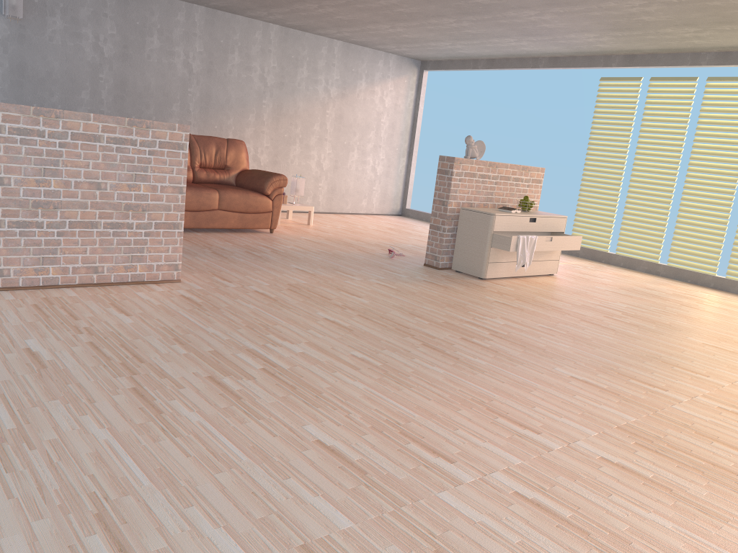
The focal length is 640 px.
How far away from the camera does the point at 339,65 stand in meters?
9.15

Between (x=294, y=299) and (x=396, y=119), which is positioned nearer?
(x=294, y=299)

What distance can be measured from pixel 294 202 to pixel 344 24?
2257 mm

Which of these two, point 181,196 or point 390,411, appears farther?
point 181,196

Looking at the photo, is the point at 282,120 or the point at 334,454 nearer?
the point at 334,454

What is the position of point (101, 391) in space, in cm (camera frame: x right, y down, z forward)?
(-105, 45, 251)

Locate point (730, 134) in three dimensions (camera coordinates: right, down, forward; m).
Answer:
(3.82, -1.50, 6.76)

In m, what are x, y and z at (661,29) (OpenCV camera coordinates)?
(2.78, -2.35, 6.06)

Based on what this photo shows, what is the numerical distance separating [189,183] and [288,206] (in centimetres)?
140

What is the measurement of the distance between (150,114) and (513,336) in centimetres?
552

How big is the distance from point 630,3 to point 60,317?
4943 mm

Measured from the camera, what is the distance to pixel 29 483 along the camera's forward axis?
1.84 m

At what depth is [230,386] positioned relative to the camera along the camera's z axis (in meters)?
2.71

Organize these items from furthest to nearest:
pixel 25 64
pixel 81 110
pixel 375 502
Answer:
1. pixel 81 110
2. pixel 25 64
3. pixel 375 502

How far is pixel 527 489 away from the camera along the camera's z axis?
7.05ft

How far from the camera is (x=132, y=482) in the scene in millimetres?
1906

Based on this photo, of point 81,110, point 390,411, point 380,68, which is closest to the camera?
point 390,411

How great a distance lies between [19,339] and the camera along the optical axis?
296cm

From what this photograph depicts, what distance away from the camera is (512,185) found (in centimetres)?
646

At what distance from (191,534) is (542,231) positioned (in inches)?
201

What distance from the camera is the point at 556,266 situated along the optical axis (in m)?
6.48

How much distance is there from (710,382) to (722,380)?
0.41ft

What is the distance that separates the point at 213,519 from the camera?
5.82ft
